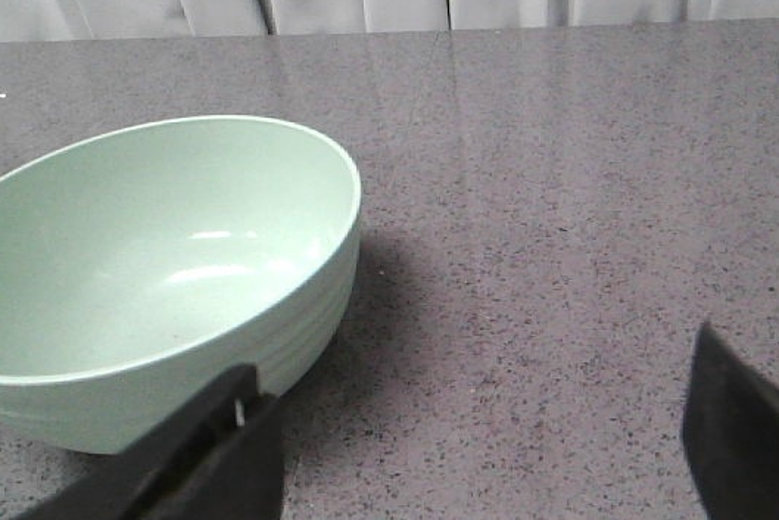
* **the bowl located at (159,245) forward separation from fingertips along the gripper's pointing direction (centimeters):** 28.9
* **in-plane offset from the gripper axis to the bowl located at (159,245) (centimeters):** left 18.1, down 9.5
